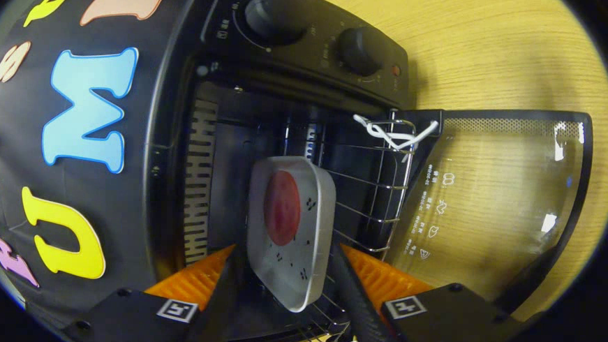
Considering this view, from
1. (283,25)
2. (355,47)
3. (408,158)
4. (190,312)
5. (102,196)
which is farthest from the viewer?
(102,196)

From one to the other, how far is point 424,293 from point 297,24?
152 millimetres

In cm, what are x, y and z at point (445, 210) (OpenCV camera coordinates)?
(11.2, 3.7, 15.5)

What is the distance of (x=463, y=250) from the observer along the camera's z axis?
0.444 ft

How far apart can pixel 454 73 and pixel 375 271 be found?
180mm

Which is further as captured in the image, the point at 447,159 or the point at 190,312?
the point at 447,159

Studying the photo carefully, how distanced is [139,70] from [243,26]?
549 millimetres

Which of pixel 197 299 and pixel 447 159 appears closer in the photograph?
pixel 197 299

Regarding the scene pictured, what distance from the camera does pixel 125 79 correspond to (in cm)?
39.9

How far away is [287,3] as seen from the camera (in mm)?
86

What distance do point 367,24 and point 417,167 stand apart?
123 millimetres

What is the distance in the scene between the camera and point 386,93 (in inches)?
5.81

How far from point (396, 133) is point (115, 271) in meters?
0.75

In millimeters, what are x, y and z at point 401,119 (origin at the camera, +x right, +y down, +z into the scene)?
(70, -42, 150)

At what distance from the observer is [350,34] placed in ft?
0.38

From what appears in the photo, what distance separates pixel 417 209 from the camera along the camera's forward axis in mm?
177

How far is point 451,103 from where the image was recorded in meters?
0.15

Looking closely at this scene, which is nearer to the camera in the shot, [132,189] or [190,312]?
[190,312]

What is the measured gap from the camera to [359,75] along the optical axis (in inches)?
5.12

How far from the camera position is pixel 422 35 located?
162 millimetres

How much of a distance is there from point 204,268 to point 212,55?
0.423 feet

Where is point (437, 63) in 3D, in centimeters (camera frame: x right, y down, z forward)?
(12.0, -10.6, 15.6)

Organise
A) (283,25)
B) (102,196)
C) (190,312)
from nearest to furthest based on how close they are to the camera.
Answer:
(190,312)
(283,25)
(102,196)
